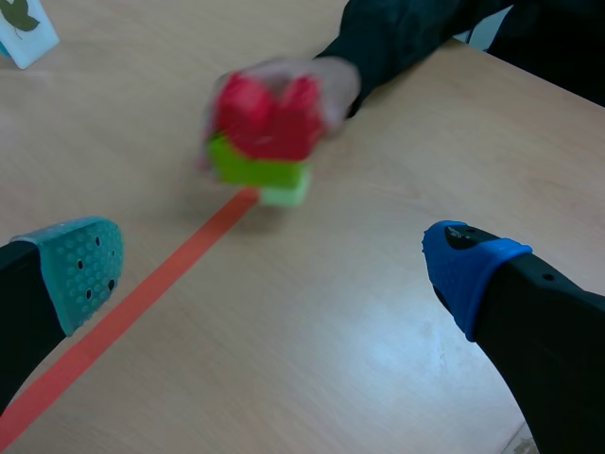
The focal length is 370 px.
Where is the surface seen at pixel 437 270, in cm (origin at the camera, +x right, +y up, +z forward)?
(3.6, -1.2, 10.3)

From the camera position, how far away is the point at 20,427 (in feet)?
0.774

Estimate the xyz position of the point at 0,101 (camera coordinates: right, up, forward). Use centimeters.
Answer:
(-31.8, 12.8, 37.7)

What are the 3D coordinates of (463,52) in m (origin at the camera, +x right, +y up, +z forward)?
(0.215, 0.239, 0.506)

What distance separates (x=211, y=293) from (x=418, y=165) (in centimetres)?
24.6

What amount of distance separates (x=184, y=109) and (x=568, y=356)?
0.407 metres

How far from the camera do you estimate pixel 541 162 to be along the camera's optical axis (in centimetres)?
41.0

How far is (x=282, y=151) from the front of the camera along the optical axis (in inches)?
10.36

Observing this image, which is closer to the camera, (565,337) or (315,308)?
(565,337)

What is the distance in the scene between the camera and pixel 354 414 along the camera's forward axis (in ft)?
0.853

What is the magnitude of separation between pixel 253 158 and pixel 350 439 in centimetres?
21.0

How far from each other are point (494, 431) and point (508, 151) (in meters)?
0.291

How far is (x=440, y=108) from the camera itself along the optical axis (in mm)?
441

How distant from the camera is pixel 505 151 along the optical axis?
413 mm

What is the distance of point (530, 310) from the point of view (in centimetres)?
7.2

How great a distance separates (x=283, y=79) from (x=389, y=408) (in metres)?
0.263

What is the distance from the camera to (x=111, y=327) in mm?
274

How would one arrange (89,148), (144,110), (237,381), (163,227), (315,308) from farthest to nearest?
(144,110) > (89,148) > (163,227) > (315,308) > (237,381)

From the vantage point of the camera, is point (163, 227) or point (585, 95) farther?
point (585, 95)

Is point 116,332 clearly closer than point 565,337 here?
No

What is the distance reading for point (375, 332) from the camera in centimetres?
29.2

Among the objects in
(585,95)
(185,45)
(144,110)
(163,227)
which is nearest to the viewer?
(163,227)

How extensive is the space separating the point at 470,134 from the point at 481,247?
38.1 centimetres
